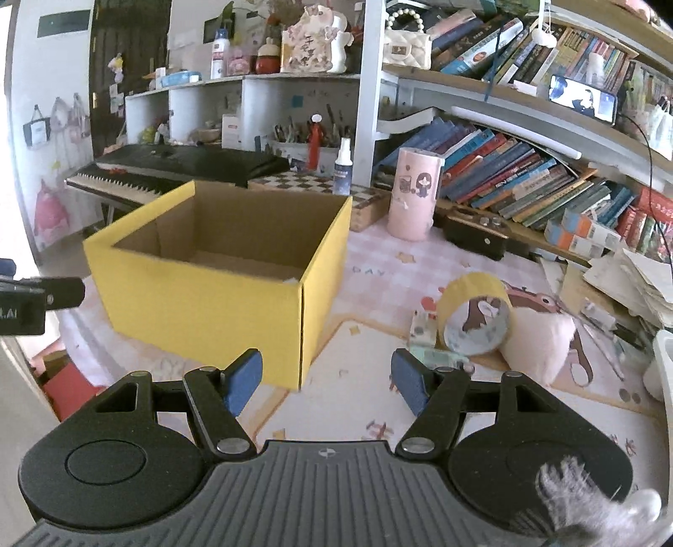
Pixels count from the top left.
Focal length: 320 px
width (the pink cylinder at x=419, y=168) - 7.9 cm
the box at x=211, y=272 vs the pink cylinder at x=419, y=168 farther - the pink cylinder
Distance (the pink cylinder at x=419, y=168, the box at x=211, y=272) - 40.8 cm
